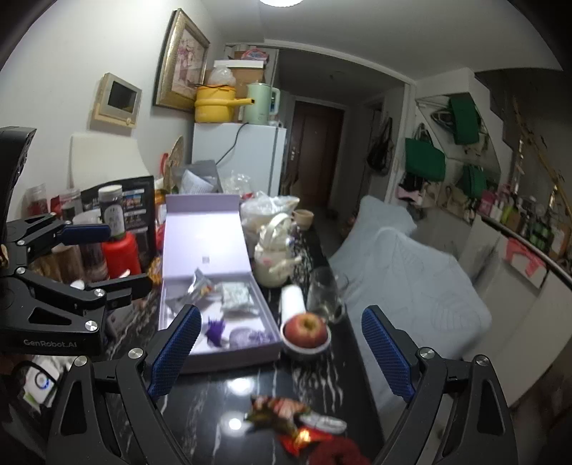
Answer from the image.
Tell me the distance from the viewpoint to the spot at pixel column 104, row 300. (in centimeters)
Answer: about 9.3cm
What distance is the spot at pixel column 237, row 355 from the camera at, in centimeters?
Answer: about 33.7cm
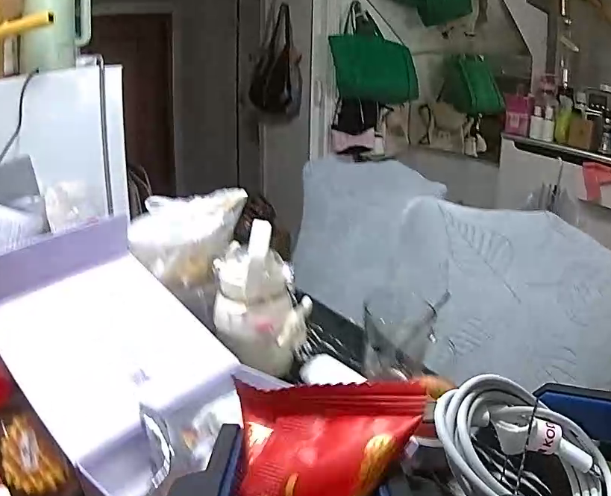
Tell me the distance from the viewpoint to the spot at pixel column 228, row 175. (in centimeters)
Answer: about 335.8cm
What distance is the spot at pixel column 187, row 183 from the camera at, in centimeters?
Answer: about 386.4cm
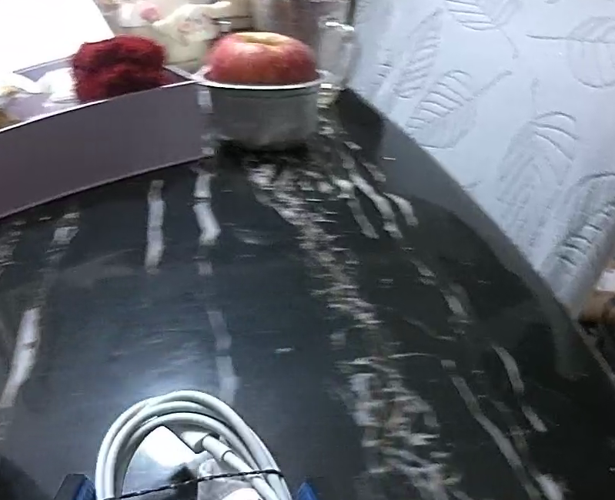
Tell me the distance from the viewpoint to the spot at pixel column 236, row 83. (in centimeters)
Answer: about 29.9cm
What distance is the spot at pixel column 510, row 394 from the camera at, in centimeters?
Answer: about 17.5cm
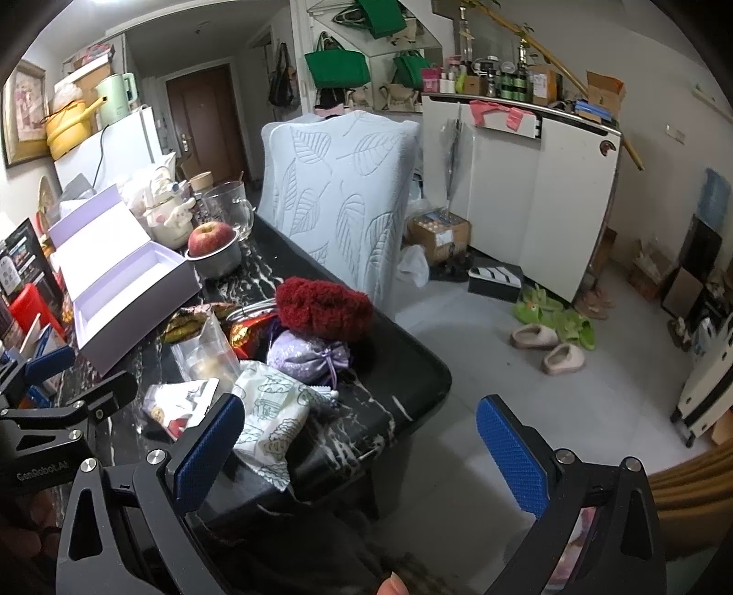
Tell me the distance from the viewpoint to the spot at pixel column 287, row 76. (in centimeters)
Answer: about 160.5cm
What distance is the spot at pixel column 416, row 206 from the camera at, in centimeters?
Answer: about 165.4cm
